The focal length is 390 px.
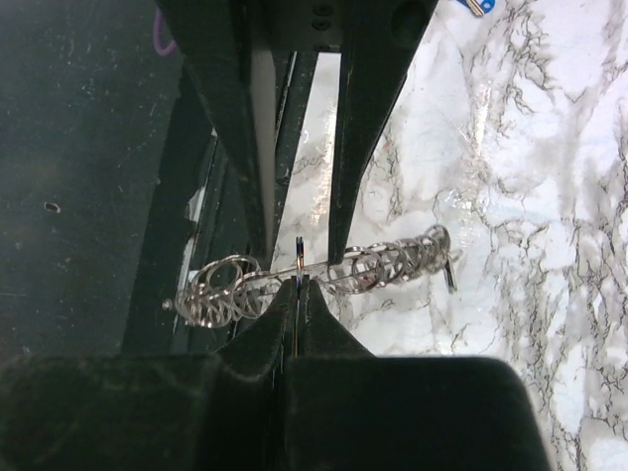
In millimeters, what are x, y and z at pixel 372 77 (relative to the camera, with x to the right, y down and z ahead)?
(14, -38, 93)

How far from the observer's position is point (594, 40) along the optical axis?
1.150 ft

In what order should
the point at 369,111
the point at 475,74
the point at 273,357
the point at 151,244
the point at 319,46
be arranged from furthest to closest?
1. the point at 151,244
2. the point at 475,74
3. the point at 319,46
4. the point at 369,111
5. the point at 273,357

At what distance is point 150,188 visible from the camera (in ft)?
1.447

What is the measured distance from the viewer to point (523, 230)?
350 millimetres

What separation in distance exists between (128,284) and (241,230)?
146 mm

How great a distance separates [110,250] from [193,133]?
16.5 centimetres

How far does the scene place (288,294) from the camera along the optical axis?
0.125m

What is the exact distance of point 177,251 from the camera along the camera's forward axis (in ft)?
1.397

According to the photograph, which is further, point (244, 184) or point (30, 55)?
point (30, 55)

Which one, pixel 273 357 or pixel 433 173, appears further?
pixel 433 173

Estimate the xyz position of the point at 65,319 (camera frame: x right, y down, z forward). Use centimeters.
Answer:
(-28.9, 9.8, 45.1)

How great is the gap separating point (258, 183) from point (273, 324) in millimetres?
43

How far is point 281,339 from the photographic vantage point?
3.49 inches

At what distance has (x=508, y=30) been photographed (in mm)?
369

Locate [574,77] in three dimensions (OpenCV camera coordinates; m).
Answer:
(0.239, -0.145, 0.351)

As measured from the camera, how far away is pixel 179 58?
0.447 metres

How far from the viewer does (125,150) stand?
45.4 cm

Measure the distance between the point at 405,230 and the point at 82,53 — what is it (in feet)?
1.468

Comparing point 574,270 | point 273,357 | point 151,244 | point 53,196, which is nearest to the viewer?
point 273,357

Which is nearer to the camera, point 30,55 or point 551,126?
point 551,126

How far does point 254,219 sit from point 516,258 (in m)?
0.303

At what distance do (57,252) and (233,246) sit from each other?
22.7cm
